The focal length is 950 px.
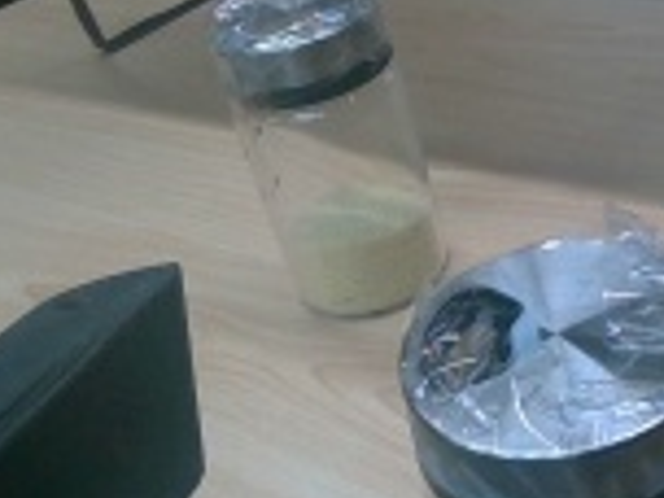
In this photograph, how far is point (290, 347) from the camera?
0.418 m

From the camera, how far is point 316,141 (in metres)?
0.391

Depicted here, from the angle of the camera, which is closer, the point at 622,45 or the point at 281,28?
the point at 281,28

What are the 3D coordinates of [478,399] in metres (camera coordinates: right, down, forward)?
(0.029, 0.029, 0.185)

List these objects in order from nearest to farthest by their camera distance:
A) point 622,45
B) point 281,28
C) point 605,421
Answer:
point 605,421 → point 281,28 → point 622,45

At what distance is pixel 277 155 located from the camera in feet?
1.311

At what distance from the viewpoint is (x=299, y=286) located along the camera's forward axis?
1.434 ft

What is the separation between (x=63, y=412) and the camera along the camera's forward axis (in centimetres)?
7.8

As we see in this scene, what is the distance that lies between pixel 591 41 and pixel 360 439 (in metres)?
0.350

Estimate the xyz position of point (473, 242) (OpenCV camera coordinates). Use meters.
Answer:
(0.067, -0.003, 0.444)

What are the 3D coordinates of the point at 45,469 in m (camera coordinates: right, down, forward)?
(-0.020, 0.016, 0.077)

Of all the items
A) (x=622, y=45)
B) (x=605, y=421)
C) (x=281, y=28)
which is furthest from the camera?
(x=622, y=45)

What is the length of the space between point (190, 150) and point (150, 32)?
9.16 inches

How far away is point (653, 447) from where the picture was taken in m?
0.170

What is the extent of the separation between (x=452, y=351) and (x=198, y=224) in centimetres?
34.5

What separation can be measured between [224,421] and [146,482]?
304 millimetres

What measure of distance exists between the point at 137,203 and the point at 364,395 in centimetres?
23.5

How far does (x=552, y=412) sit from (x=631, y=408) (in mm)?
15

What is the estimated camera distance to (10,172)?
641 millimetres

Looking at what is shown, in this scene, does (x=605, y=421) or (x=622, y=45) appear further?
(x=622, y=45)

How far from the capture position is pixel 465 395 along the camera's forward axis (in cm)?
18.7

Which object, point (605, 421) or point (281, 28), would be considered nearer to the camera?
point (605, 421)

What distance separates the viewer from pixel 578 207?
445mm
